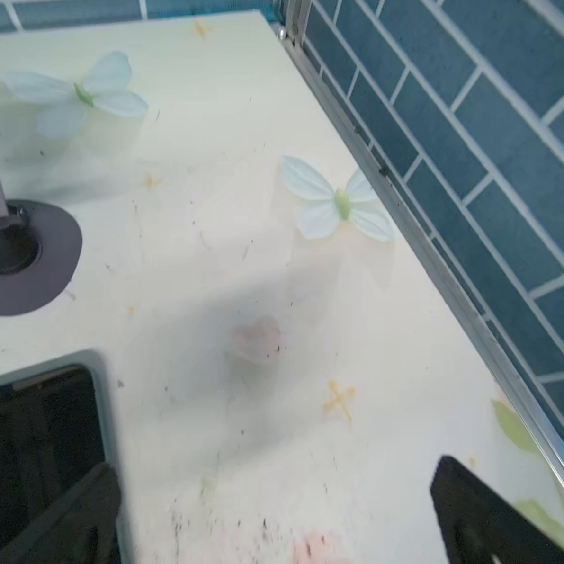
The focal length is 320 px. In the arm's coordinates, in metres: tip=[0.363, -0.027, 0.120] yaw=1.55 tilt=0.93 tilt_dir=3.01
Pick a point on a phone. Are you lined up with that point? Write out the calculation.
Phone: pixel (37, 494)
Spot straight below the gripper: (242, 465)
Gap right in the picture ≈ -0.109 m
Gap up in the picture ≈ -0.013 m
Picture right, in the arm's axes = (cos(yaw), sin(yaw)) = (cos(1.55), sin(1.55)) = (0.021, 1.000)
Picture up, in the arm's axes = (-sin(yaw), cos(yaw)) = (-1.000, 0.021)
Move = gap right × picture right + gap up × picture up = -0.109 × (0.021, 1.000) + (-0.013) × (-1.000, 0.021) = (0.011, -0.109) m
Target = tip + move = (0.363, -0.027) + (0.011, -0.109) = (0.374, -0.136) m
Distance to move = √(0.011² + (-0.109)²) = 0.110 m
Lined up (within 0.02 m)? 0.110 ≥ 0.02, so no
